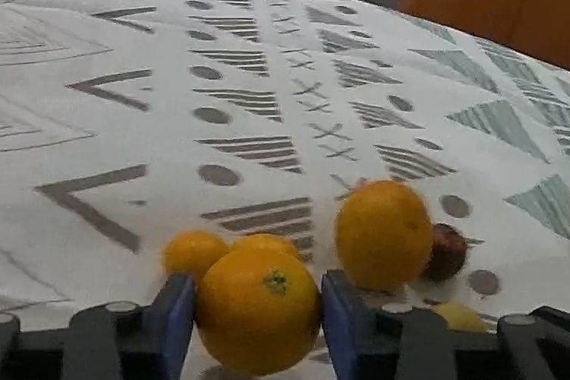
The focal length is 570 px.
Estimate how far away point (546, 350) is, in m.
0.09
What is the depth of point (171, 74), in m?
0.30
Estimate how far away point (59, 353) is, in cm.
8.8
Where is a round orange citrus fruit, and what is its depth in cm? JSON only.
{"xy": [256, 311], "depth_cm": 12.8}
